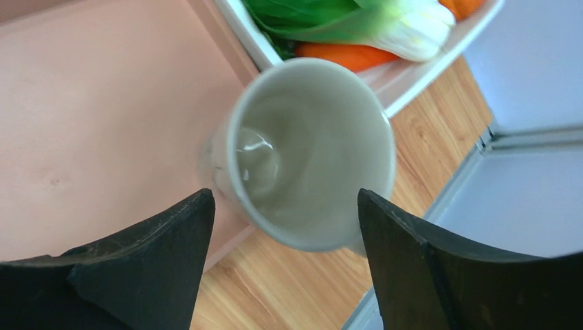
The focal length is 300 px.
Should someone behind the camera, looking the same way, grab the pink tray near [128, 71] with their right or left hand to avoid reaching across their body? left
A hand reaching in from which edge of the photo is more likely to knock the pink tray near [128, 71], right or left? left
